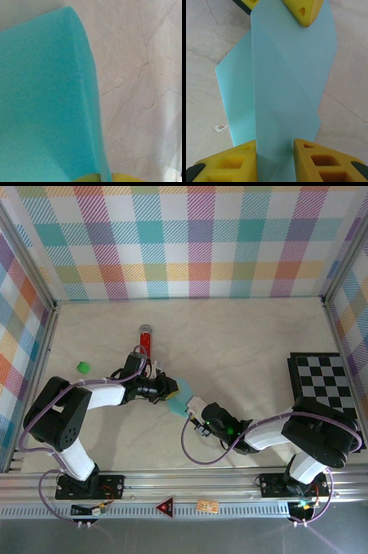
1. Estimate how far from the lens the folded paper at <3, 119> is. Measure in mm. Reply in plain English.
Its depth is about 98 mm.
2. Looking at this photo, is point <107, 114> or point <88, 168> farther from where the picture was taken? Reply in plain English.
Point <107, 114> is the more distant one.
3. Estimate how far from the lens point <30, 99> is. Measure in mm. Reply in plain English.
The depth is 105 mm.
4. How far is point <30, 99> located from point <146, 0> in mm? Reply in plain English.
About 123 mm.
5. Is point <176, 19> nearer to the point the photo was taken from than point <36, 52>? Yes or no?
No
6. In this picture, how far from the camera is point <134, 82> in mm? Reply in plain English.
Approximately 196 mm.
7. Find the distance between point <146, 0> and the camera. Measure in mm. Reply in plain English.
Its depth is about 179 mm.
